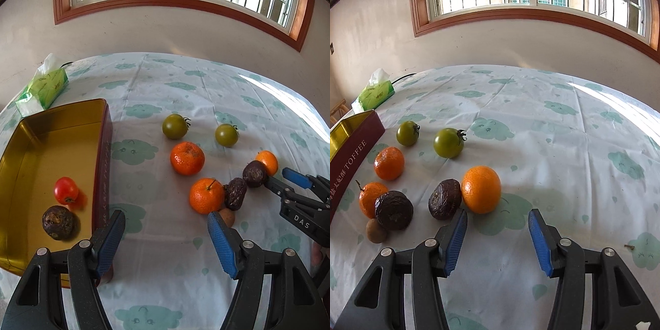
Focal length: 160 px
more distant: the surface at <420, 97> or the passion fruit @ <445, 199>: the surface at <420, 97>
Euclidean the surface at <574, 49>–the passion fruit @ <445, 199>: 34 inches
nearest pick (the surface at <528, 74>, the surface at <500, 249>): the surface at <500, 249>
